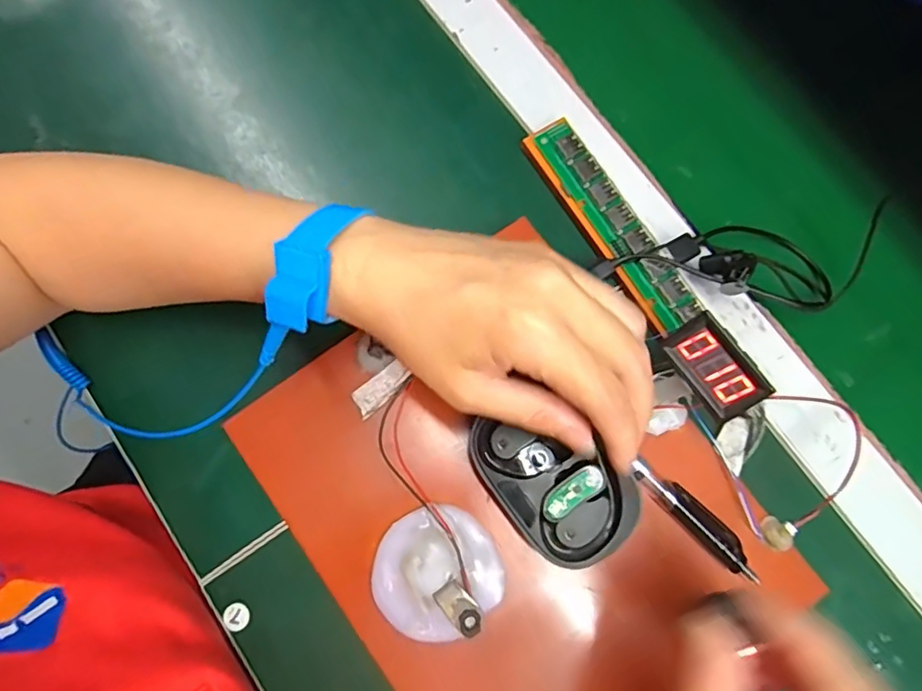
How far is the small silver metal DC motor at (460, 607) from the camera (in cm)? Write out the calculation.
Opposite edges: (442, 585), (479, 632)
Physical size ≈ 2.8 cm
Size in the image = √((479 - 442)² + (632 - 585)²) = 60 px
Focal length ≈ 580 px
Distance from the camera = focal length × physical size / size in the image = 580 × 2.8 / 60 = 27.1 cm
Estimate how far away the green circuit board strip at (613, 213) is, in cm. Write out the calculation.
Opposite edges: (541, 129), (683, 324)
Physical size ≈ 13.8 cm
Size in the image = √((683 - 541)² + (324 - 129)²) = 241 px
Distance from the camera = focal length × physical size / size in the image = 580 × 13.8 / 241 = 33.2 cm
